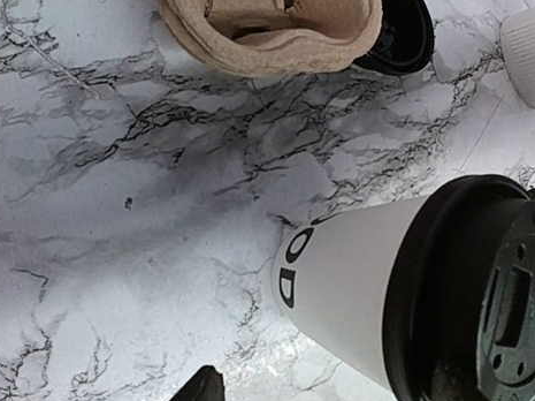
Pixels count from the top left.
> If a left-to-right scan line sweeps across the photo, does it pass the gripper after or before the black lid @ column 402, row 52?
before
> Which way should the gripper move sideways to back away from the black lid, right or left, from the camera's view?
left
